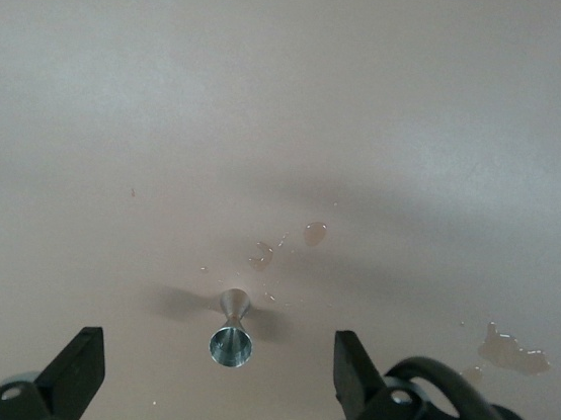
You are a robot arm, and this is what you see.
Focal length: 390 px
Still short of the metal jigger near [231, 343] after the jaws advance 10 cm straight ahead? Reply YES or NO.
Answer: YES
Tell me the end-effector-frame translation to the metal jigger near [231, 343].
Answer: left by 0.4 cm; down by 12.0 cm; forward by 26.5 cm
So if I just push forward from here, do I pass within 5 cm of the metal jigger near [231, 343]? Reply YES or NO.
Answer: NO
